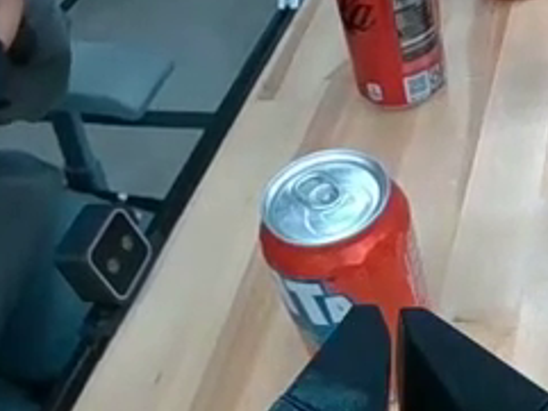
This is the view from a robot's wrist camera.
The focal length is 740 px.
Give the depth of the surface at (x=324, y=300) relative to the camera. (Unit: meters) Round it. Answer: 0.30 m
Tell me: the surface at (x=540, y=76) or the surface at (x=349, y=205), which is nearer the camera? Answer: the surface at (x=349, y=205)
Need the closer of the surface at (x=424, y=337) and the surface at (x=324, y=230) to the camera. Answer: the surface at (x=424, y=337)
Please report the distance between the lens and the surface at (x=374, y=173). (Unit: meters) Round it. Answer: 0.31 m
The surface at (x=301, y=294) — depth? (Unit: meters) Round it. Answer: 0.31 m
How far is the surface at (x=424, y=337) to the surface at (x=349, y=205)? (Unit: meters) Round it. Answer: 0.21 m
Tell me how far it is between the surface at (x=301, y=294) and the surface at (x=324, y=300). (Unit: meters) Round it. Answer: 0.01 m
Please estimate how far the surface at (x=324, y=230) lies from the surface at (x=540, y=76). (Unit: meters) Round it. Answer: 0.29 m
